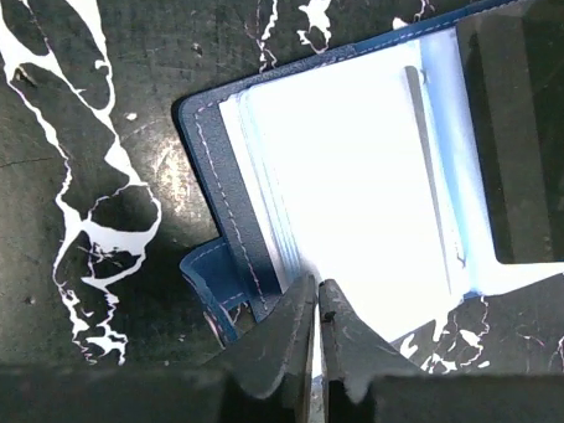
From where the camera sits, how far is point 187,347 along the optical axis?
0.481 ft

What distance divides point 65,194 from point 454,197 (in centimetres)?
12.1

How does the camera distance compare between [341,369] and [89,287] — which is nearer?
[341,369]

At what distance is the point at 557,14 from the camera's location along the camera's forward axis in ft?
0.440

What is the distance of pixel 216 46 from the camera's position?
13.9cm

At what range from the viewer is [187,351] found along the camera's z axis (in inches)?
5.77

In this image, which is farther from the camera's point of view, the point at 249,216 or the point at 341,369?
the point at 249,216

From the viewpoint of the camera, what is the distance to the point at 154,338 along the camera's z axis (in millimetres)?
142

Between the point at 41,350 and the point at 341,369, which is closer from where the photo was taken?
the point at 341,369

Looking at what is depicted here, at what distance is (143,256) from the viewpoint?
0.453 feet

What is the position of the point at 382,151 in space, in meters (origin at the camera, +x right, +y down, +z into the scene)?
(0.032, -0.019, 0.153)

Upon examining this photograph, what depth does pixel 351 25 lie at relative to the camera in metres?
0.154

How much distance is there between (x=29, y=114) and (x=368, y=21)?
0.337ft

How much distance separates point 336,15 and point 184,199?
74mm

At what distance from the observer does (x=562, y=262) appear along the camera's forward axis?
155 millimetres

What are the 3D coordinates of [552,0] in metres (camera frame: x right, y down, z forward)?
(0.078, -0.061, 0.134)

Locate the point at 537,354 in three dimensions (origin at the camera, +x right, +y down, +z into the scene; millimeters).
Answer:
(120, 67, 214)

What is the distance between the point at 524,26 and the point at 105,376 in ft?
0.505

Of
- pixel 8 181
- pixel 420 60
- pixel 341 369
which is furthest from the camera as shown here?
pixel 420 60

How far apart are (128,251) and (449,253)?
0.349ft

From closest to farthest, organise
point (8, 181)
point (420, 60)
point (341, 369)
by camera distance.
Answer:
point (341, 369), point (8, 181), point (420, 60)

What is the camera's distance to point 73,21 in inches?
4.90

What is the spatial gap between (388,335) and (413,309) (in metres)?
0.013
